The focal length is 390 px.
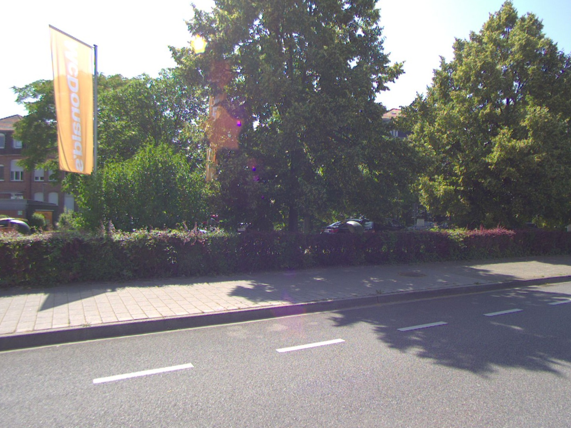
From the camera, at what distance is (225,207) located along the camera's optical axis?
1313 cm

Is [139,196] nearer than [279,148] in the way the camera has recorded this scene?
Yes

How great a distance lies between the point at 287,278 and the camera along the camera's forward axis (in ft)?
28.4

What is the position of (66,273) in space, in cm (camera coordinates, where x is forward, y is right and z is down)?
(748, -430, 112)

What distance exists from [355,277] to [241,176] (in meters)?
4.53

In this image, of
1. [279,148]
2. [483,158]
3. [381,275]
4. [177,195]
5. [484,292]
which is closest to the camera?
[484,292]

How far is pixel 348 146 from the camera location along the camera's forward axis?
502 inches

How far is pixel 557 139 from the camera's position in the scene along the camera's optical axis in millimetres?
17325

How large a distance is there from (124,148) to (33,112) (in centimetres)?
2681

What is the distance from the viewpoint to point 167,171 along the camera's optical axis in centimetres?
1023

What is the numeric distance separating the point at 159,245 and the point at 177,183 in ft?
7.29

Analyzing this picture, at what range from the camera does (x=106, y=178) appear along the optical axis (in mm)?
9573

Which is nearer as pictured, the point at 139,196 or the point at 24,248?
the point at 24,248

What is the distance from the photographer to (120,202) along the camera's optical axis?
9445mm

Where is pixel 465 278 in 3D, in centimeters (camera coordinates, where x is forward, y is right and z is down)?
(936, 424, 146)

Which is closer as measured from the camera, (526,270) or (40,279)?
(40,279)

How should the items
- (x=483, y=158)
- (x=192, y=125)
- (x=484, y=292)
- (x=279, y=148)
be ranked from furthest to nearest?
(x=483, y=158), (x=192, y=125), (x=279, y=148), (x=484, y=292)

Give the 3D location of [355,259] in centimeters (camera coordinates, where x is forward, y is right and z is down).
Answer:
(1125, 200, 125)

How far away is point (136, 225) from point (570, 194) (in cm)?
1778

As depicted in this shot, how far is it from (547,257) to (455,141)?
8.04m

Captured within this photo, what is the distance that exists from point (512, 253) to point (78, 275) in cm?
1496

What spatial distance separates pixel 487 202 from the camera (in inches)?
697

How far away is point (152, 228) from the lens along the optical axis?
9.61m
